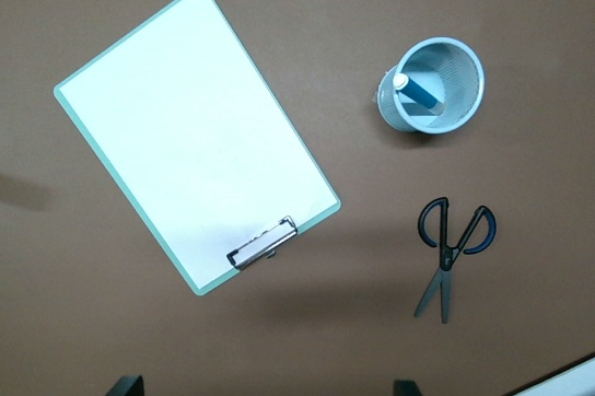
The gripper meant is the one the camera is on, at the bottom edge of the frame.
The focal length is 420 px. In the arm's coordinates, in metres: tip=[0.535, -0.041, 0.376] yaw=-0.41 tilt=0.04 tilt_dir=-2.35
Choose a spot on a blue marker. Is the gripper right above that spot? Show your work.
Blue marker: at (420, 93)
Going straight down, the gripper lands at: (292, 238)
Gap right in the picture ≈ 0.137 m
Gap up in the picture ≈ 0.164 m
Picture right, in the arm's axes = (cos(yaw), sin(yaw)) = (cos(-0.41), sin(-0.41)) = (0.917, -0.399)
Picture up, in the arm's axes = (-sin(yaw), cos(yaw)) = (0.399, 0.917)
Move = gap right × picture right + gap up × picture up = 0.137 × (0.917, -0.399) + 0.164 × (0.399, 0.917) = (0.191, 0.096) m
New position = tip + move = (0.535, -0.041) + (0.191, 0.096) = (0.726, 0.055) m
Distance to move = √(0.191² + 0.096²) = 0.214 m
Lined up (within 0.02 m)? 0.214 ≥ 0.02, so no
